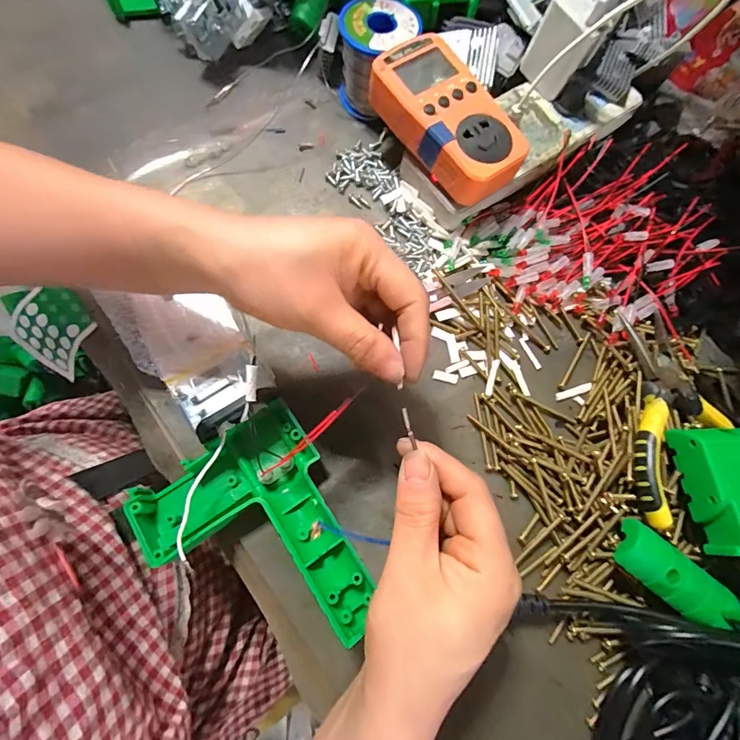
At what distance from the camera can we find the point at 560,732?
0.820 feet

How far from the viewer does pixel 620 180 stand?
1.089ft

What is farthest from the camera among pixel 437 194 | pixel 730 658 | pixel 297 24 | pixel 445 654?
pixel 297 24

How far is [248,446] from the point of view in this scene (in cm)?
27.9

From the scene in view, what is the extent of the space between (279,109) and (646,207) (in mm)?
334

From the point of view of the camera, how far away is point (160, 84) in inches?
14.45

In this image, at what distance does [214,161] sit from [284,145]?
0.063 metres

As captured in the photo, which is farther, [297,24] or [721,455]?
[297,24]

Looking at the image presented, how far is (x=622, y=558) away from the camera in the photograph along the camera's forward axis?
0.242 metres

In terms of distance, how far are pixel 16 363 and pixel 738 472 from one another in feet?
3.849

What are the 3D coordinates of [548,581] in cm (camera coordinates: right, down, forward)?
(12.4, 14.8, 27.3)

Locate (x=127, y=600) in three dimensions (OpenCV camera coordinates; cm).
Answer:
(-15.1, 14.3, 24.4)

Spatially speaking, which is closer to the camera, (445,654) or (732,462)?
(445,654)

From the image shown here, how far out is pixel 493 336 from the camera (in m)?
0.310

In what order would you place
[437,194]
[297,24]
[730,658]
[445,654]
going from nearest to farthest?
[445,654], [730,658], [437,194], [297,24]

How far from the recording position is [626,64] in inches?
13.68

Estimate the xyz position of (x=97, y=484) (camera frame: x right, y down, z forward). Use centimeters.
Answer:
(-20.7, 8.7, 29.7)

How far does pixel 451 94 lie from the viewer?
0.948ft

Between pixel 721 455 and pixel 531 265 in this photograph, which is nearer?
pixel 721 455

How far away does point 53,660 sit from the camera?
166mm

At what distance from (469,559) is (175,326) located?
0.237 m

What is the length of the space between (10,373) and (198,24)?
34.17 inches

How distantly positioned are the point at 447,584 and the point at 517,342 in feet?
0.682
